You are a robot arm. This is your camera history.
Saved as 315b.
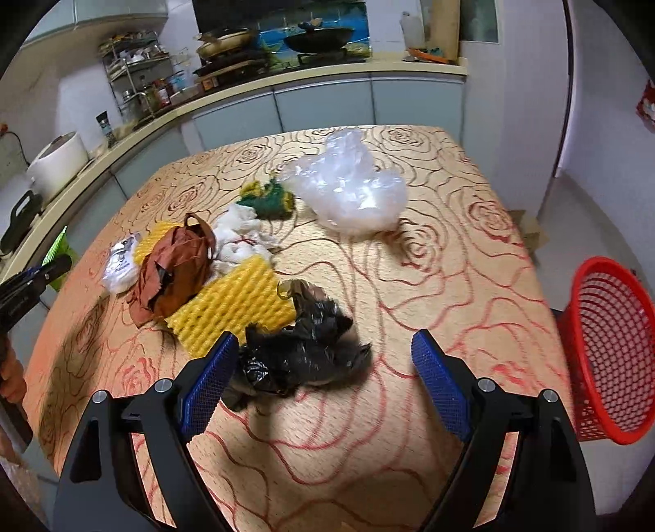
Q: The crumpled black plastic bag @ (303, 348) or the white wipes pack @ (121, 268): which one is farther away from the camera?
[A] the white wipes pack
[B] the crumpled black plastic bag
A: [A]
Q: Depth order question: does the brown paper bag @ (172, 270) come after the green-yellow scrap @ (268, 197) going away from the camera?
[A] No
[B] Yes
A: [A]
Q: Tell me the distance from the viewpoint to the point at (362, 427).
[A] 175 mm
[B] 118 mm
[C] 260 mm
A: [B]
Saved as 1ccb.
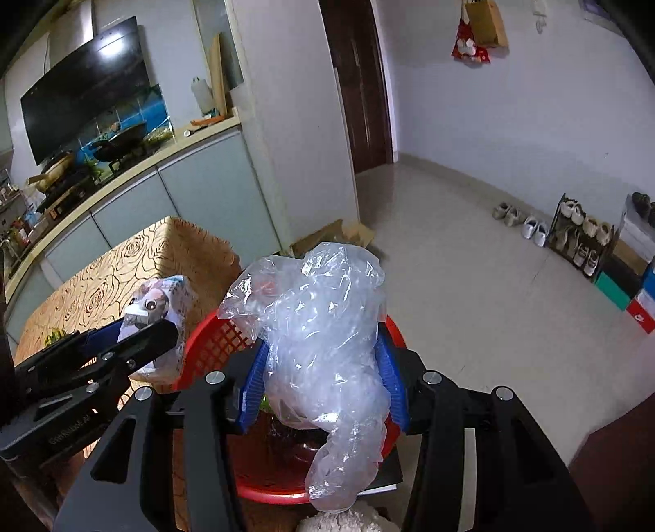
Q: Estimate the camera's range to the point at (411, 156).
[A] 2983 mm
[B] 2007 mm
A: [B]
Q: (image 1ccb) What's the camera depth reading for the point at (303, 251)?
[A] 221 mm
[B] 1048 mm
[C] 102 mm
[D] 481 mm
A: [B]
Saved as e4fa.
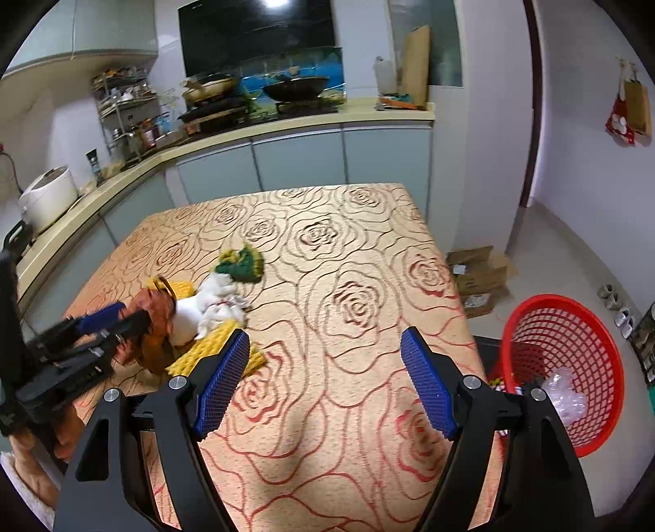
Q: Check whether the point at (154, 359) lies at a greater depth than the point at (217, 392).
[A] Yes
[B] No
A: [A]
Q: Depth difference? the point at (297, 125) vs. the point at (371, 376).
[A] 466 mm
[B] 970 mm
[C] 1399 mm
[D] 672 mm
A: [D]
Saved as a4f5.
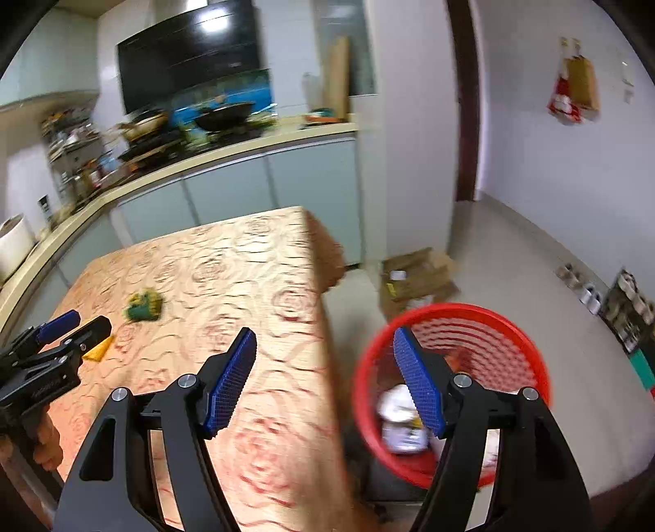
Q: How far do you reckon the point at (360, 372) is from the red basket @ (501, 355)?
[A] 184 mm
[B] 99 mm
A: [A]
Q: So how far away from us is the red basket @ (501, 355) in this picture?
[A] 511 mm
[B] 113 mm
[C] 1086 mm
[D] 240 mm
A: [D]
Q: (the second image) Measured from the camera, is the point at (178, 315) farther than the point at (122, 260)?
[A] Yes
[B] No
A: [B]
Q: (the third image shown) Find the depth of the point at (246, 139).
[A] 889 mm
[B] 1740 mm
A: [A]
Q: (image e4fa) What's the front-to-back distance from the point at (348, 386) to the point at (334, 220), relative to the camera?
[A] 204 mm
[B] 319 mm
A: [A]
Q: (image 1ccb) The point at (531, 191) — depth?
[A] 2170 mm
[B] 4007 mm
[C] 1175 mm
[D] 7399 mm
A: [C]
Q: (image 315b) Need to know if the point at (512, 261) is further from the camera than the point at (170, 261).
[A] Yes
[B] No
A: [A]
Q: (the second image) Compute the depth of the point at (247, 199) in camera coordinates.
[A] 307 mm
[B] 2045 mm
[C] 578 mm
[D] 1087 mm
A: [D]
